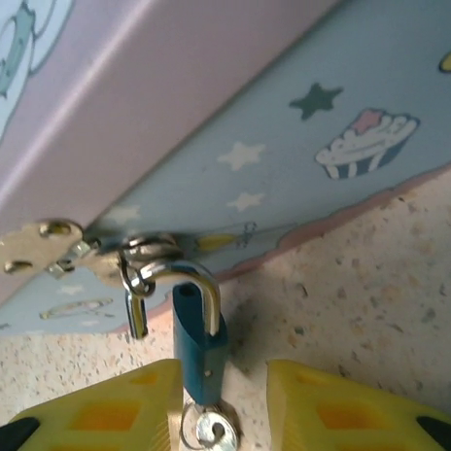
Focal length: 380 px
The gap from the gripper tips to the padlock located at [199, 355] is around 0.3 in.
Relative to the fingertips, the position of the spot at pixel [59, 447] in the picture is lower.
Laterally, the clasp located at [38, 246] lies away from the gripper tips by 1.3 in to the left.
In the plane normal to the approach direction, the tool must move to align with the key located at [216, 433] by 0.1 in to the left and 1.2 in down.
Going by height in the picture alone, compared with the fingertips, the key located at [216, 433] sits lower.
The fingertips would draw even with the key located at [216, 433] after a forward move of 0.3 in.
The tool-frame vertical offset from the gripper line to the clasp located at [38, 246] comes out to 1.6 in up.
